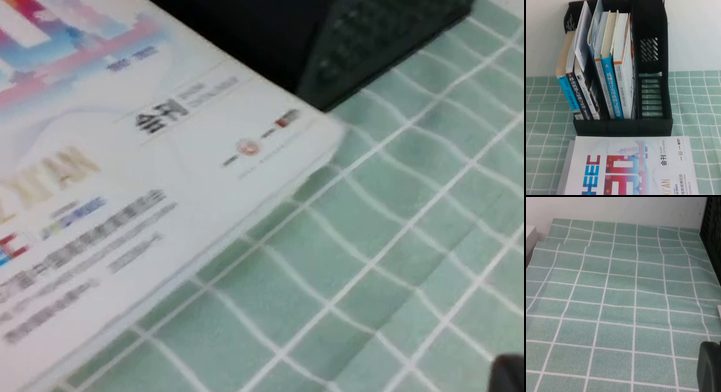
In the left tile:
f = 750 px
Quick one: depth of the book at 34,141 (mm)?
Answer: about 326 millimeters
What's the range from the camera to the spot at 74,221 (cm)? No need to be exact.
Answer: about 30 centimeters
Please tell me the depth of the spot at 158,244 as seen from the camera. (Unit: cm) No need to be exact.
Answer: about 31 centimeters
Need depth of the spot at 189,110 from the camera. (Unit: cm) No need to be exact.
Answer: about 37 centimeters
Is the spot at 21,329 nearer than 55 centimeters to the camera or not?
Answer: yes
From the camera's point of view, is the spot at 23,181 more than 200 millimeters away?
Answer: yes
